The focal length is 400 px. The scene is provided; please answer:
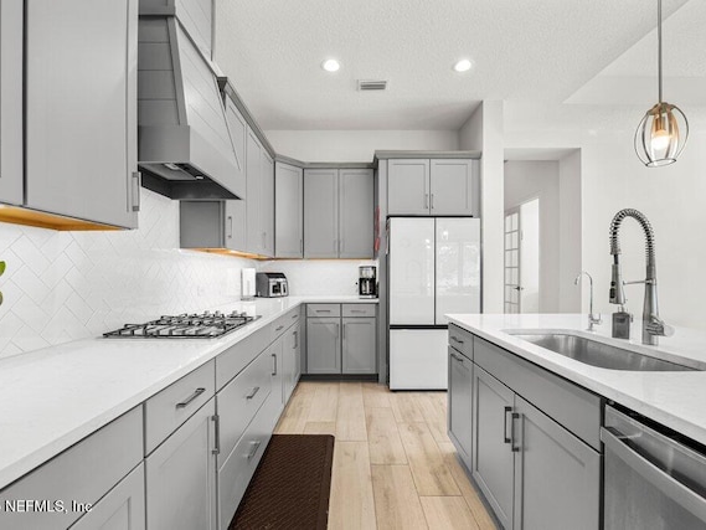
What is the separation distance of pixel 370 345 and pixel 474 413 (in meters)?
2.26

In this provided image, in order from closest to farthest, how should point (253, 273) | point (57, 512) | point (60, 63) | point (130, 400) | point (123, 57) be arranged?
point (57, 512) < point (130, 400) < point (60, 63) < point (123, 57) < point (253, 273)

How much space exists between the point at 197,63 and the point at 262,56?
1.27m

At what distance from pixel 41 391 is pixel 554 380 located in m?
1.42

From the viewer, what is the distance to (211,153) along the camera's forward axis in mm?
1887

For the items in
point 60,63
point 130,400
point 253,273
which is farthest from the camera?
point 253,273

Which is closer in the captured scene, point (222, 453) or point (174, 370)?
point (174, 370)

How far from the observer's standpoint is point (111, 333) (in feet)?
5.88

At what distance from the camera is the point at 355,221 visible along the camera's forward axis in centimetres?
459

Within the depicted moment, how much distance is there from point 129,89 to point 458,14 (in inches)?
87.6

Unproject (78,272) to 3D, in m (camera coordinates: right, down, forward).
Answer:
(-1.17, 0.03, 1.69)

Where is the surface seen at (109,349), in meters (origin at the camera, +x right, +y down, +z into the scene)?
(-0.91, 0.32, 1.48)

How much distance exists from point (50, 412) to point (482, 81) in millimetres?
3860

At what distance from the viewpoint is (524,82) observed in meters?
3.65

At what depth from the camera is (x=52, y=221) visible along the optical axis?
1.38 metres

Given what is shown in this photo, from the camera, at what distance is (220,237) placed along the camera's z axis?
2.73m

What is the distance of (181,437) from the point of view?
1.23 metres

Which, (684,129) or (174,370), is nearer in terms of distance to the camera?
(174,370)

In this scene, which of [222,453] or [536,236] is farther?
[536,236]

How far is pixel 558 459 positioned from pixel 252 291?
11.7 ft

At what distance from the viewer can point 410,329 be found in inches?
155

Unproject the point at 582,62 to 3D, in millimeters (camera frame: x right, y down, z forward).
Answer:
(1903, -1678, 3301)

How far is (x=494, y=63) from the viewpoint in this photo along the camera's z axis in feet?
10.8
